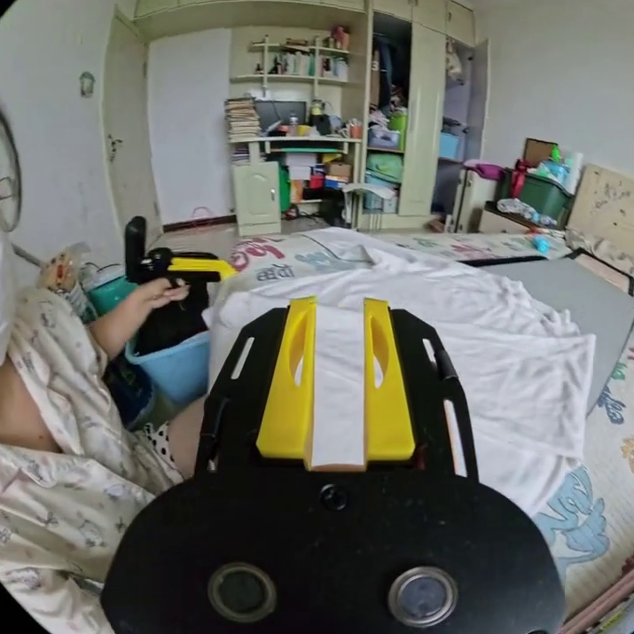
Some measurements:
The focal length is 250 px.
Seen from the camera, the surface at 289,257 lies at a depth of 78 cm.
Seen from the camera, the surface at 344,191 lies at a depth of 237 cm.
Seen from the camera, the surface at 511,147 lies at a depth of 192 cm.
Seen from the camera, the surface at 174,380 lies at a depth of 89 cm.
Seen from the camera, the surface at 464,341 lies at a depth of 42 cm.
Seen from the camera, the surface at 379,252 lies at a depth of 76 cm.
